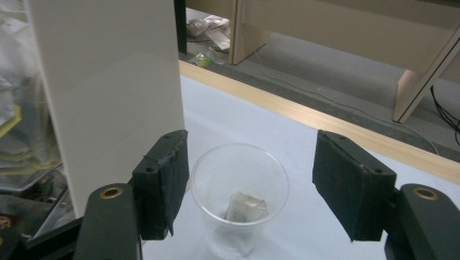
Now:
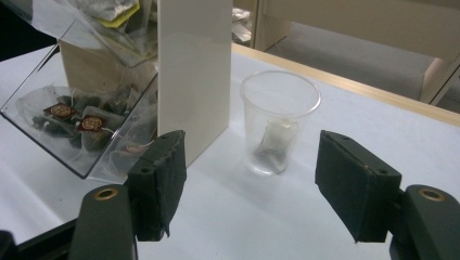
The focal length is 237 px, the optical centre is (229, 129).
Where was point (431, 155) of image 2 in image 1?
hidden
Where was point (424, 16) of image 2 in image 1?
[397, 30]
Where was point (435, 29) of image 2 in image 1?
[407, 43]
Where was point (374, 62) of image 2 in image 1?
[351, 70]
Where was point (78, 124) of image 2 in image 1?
out of view
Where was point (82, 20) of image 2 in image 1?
out of view
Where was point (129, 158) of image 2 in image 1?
out of view
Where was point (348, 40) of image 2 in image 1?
[326, 48]
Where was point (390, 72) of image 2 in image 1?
[366, 80]
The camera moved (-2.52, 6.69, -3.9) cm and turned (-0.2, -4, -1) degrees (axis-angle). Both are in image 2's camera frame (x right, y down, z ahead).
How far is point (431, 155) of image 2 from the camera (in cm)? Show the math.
Match in image 1: hidden, so can't triangulate
Depth ≈ 28.2 cm
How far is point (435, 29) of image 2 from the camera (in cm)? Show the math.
Match in image 1: (407, 43)
Lens distortion: small
Corrected for the turn = (407, 43) rotated by (0.2, 4, 1) degrees = (436, 40)
Shift in y = 40 - 29 = 11 px
Pixels from centre = 40 - 129 = -89 px
Depth = (focal length × move down - pixels from centre × move ahead) / shift = (237 × 6.69 - (-89) × (-3.9)) / 11 = (1585.53 - 347.1) / 11 = 1238.43 / 11 = 112.6 cm
